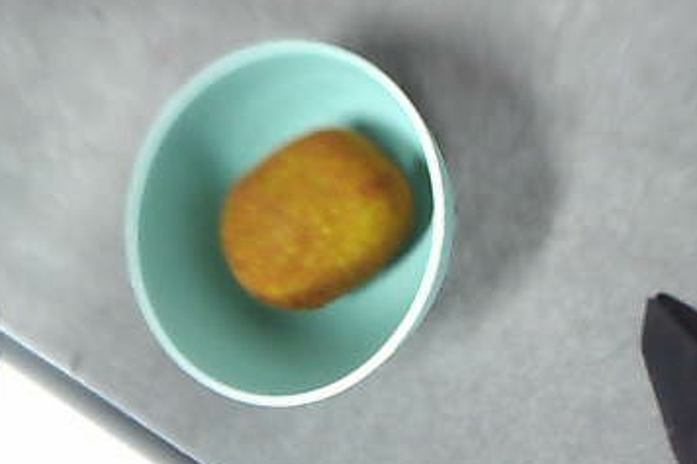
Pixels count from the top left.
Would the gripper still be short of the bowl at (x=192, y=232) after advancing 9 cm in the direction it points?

yes

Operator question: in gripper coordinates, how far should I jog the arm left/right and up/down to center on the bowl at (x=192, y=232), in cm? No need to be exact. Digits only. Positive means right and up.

(-5, -9)

